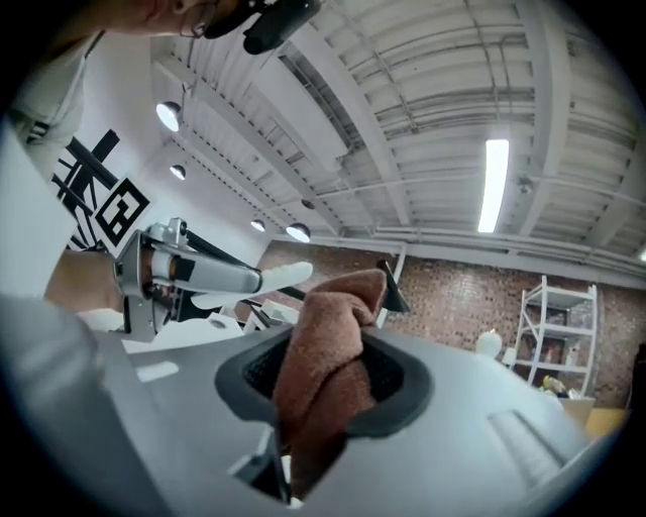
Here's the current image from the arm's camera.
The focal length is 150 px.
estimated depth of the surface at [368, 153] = 6ft.
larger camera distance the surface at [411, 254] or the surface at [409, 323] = The surface at [411, 254].
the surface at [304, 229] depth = 9ft.
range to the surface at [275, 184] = 12ft.
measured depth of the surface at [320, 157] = 6ft.
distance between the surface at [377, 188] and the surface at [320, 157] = 4ft.
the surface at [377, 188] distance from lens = 8ft.
